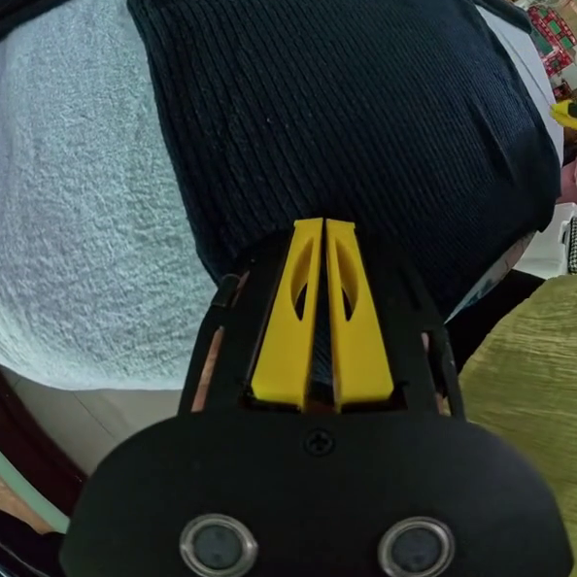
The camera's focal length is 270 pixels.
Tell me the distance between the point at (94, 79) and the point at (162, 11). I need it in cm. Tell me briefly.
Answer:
The distance separating the point at (94, 79) and the point at (162, 11) is roughly 8.6 centimeters.
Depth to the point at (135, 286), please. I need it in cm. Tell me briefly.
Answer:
Measured from the camera, the point at (135, 286) is 16.7 centimeters away.
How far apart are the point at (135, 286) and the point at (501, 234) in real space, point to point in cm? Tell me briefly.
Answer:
A string stretched from the point at (135, 286) to the point at (501, 234) would measure 33.1 centimeters.
